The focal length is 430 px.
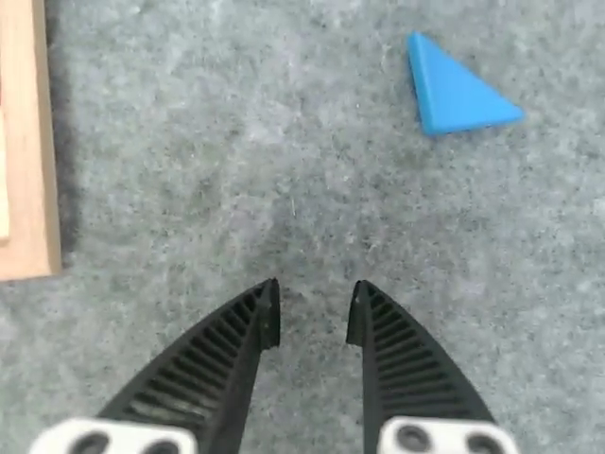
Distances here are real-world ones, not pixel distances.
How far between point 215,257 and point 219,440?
67 millimetres

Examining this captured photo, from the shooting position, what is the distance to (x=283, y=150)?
144 millimetres

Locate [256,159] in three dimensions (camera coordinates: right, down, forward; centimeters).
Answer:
(-1.4, -2.1, 14.3)

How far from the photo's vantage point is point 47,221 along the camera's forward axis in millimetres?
127

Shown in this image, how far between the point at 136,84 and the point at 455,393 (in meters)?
0.13

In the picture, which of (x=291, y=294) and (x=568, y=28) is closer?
(x=291, y=294)

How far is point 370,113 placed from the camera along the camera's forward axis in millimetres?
149

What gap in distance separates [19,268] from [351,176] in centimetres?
10.5

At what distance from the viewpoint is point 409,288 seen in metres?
0.15

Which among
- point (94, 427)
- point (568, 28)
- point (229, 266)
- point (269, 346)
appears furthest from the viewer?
point (568, 28)

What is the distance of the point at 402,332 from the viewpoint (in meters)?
0.10

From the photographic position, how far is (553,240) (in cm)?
15.5

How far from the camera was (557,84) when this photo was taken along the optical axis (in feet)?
0.52

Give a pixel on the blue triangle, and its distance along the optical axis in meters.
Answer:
(456, 91), 0.146 meters

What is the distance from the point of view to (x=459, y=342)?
0.484 feet

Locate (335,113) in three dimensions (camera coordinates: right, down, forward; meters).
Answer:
(0.013, -0.037, 0.148)

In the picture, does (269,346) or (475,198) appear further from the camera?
(475,198)

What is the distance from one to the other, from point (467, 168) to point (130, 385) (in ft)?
0.41
